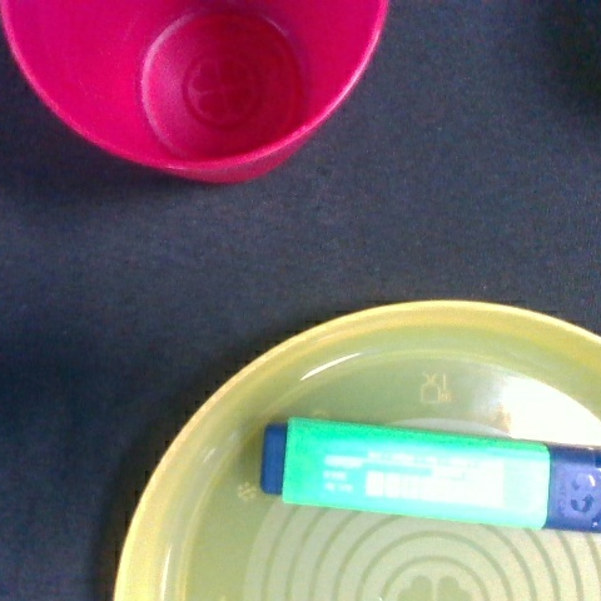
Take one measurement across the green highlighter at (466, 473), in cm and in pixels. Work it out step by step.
Real size ≈ 2.4 cm
Edge pixels: (461, 522), (470, 436)
Size in the image = sqrt((470 - 461)^2 + (522 - 436)^2) = 86 px
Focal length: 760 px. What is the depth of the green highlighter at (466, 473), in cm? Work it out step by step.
Distance from the camera = focal length * real size / size in the image = 760 * 2.4 / 86 = 21.2 cm
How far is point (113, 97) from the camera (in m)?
0.211
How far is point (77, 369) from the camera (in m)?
0.235
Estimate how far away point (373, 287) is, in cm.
23.4
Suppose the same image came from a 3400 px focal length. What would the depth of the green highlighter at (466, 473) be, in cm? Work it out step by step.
Distance from the camera = focal length * real size / size in the image = 3400 * 2.4 / 86 = 94.9 cm
